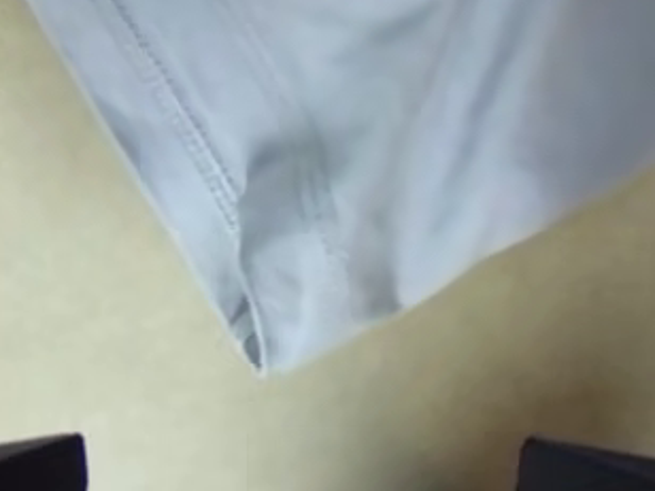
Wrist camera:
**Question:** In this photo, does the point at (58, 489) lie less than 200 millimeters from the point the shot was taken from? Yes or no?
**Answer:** yes

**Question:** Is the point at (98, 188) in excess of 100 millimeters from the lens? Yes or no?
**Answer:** yes

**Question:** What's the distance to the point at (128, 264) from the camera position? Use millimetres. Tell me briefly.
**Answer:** The depth is 161 millimeters.

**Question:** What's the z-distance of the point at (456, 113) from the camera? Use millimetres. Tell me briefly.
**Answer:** I'd say 156 millimeters.

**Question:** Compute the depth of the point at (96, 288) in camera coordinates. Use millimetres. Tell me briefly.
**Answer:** The depth is 162 millimeters.

